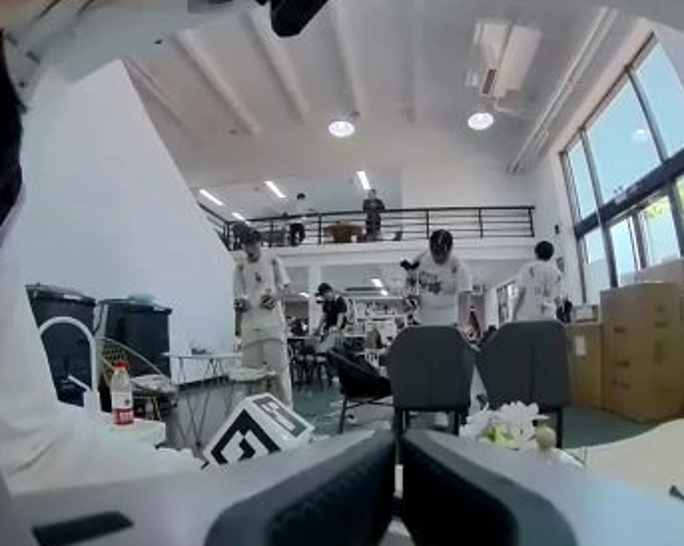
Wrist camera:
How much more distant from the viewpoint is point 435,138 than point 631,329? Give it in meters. 4.48
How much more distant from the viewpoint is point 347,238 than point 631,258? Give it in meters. 3.45
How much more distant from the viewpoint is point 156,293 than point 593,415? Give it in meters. 1.33
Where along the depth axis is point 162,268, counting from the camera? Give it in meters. 3.35
